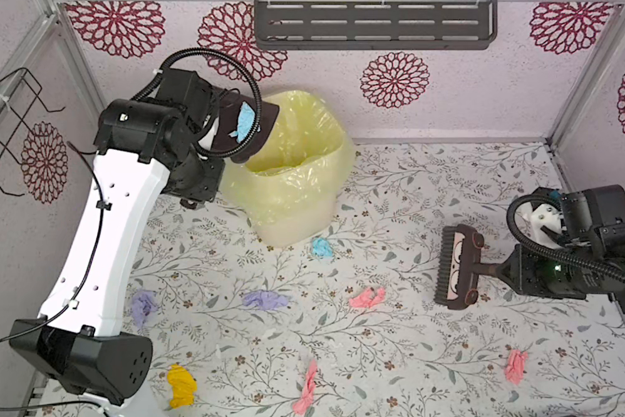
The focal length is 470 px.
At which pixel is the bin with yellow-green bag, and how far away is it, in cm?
(292, 185), 81.2 cm
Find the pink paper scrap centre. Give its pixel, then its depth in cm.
(371, 297), 94.6 cm
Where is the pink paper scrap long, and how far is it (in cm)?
(301, 407), 81.4 cm
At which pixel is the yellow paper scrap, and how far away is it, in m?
(184, 386), 0.834 m
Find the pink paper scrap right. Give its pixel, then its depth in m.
(516, 360), 0.864 m
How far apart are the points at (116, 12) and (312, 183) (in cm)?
57.5
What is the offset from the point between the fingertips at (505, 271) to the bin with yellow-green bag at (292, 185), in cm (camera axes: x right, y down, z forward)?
-33.0, -13.1, 10.1
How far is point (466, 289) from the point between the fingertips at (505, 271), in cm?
10.0
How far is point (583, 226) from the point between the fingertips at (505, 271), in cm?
19.9
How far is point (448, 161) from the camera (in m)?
1.202
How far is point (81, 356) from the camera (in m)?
0.418
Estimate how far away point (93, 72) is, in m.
1.099
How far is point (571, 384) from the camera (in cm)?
85.1
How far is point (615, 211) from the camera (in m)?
0.509
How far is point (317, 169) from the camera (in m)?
0.833
